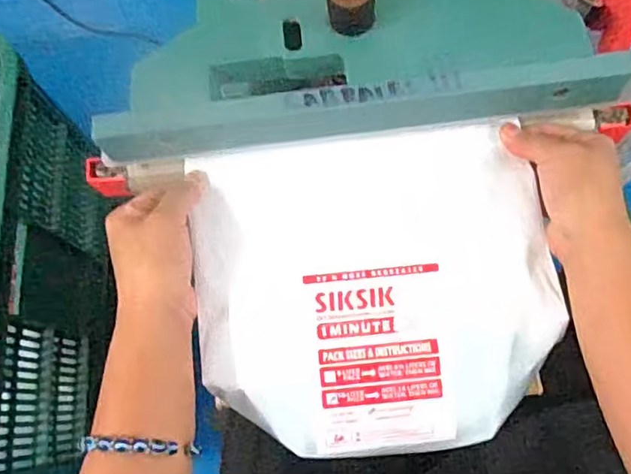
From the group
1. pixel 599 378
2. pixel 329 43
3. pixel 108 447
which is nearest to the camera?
pixel 108 447

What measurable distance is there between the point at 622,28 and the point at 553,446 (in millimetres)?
435

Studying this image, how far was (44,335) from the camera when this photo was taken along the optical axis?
63.0 cm

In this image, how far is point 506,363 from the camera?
1.248 feet

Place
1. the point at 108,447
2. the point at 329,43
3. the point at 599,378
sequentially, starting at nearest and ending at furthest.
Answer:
the point at 108,447 < the point at 599,378 < the point at 329,43

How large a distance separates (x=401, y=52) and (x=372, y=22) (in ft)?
0.098

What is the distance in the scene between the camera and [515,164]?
405mm

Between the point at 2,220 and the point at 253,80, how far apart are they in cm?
33.4

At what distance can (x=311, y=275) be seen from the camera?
396mm

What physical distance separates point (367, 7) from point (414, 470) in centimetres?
34.8

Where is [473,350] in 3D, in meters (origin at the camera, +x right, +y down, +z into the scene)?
(0.107, 0.077, 0.380)

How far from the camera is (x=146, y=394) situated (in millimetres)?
339

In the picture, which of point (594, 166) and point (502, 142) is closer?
point (594, 166)

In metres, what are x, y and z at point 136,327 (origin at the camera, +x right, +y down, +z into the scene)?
(-0.108, 0.054, 0.345)

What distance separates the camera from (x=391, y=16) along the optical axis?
38.9 centimetres

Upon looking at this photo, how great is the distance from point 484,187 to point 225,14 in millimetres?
220

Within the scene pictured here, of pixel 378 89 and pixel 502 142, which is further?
pixel 502 142

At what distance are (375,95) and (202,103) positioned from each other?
11.5cm

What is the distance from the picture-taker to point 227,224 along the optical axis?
410 mm

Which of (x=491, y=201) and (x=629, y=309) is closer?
(x=629, y=309)

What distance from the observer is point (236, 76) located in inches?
15.04

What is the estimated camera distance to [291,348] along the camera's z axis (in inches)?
15.10

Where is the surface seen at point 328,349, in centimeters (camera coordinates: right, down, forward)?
(0.9, 7.6, 38.3)
